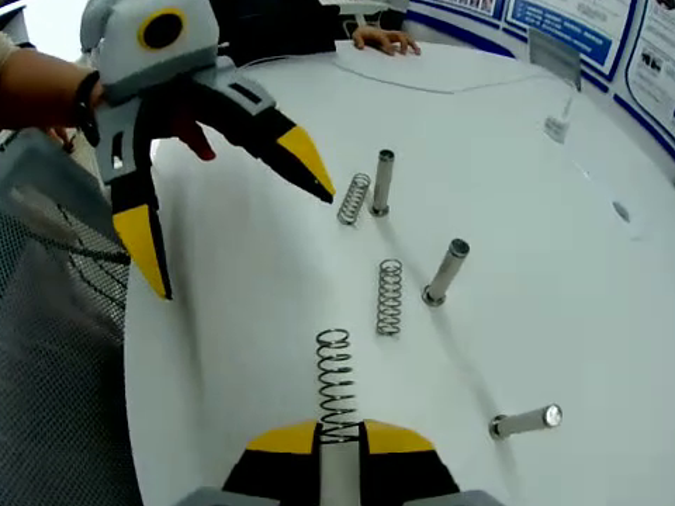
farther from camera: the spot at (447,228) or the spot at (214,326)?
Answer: the spot at (447,228)
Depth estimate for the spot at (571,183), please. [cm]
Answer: around 29.9 cm
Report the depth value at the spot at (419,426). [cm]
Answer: around 14.8 cm
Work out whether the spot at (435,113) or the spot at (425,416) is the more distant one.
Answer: the spot at (435,113)
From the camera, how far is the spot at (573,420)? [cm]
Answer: around 13.7 cm
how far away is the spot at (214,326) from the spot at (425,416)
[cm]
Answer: around 14.9 cm
